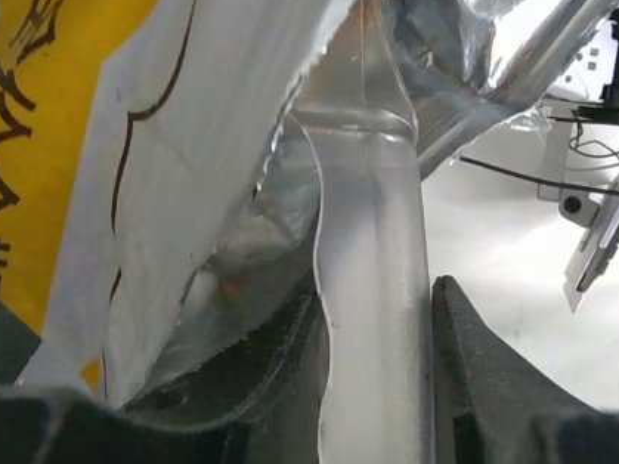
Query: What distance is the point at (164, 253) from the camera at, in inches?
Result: About 4.6 inches
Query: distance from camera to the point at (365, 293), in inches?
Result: About 4.8 inches
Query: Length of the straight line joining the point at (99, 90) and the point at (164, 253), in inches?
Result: About 1.2 inches
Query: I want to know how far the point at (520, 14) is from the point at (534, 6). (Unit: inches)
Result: About 0.2 inches
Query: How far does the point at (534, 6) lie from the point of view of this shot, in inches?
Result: About 6.6 inches
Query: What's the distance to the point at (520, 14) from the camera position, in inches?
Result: About 6.6 inches
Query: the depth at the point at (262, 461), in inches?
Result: About 2.8 inches
